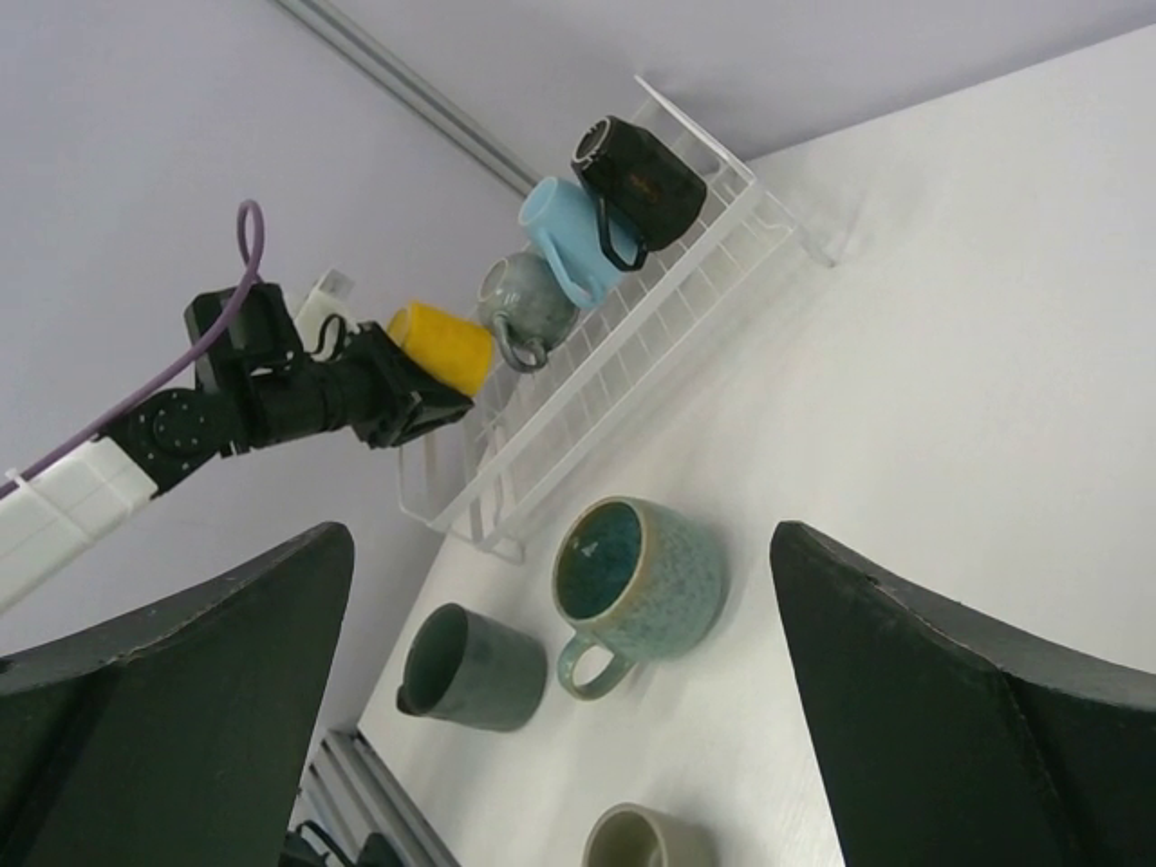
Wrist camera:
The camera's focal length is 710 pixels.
1. Does the photo show a grey-blue cup? Return a boolean.
true
2. Where in the image can you see a light blue cup?
[569, 237]
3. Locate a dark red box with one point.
not found
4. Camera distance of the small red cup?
not in this picture
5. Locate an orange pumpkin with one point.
not in the image
6. At which pixel can you see a yellow cup, and how far away, in cm?
[438, 349], 63.8 cm
